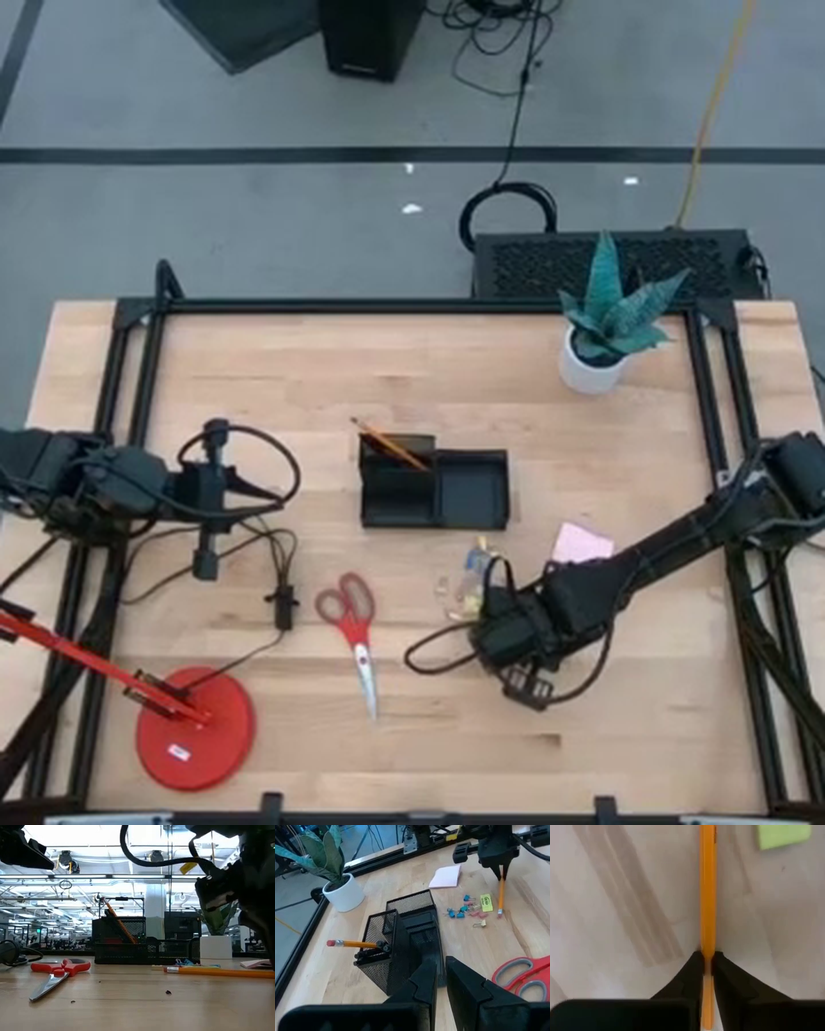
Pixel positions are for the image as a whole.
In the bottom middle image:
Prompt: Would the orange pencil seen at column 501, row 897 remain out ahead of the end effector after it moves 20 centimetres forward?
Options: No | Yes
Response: Yes

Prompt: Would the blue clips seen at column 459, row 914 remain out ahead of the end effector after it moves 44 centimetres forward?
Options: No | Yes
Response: No

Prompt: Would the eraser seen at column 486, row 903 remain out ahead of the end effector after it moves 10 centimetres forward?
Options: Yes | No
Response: Yes

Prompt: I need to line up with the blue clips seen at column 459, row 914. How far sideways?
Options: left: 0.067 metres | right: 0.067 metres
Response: right: 0.067 metres

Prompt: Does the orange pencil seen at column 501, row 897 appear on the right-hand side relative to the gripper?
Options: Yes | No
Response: Yes

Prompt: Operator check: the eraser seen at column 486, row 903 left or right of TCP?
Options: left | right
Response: right

